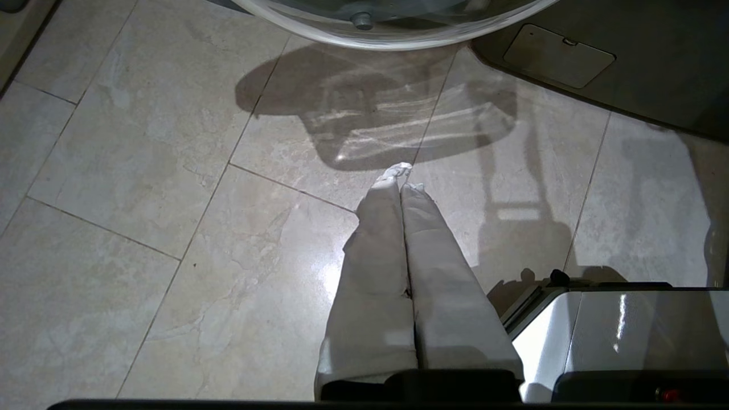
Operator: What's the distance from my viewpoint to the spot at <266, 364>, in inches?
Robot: I'd say 26.1 in.
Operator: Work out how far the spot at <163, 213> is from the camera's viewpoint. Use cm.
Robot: Its depth is about 70.8 cm.
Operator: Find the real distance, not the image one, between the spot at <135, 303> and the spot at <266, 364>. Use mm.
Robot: I'd say 266 mm.
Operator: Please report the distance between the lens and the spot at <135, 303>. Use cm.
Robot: It's 68.1 cm away.
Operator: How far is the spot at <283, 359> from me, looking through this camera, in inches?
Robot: Roughly 26.1 in.
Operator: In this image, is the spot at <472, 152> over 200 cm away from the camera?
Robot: no
